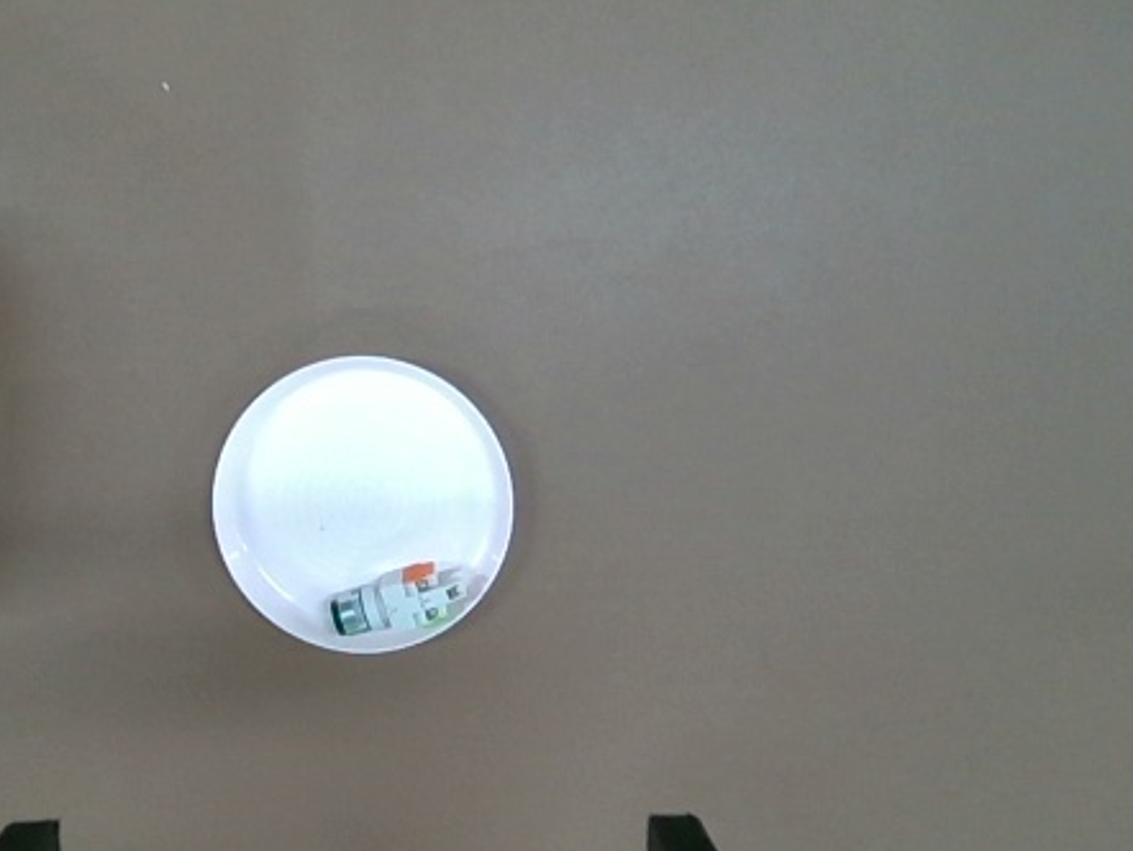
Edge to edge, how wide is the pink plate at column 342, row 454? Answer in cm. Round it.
19 cm

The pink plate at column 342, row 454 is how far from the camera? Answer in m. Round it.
0.62 m

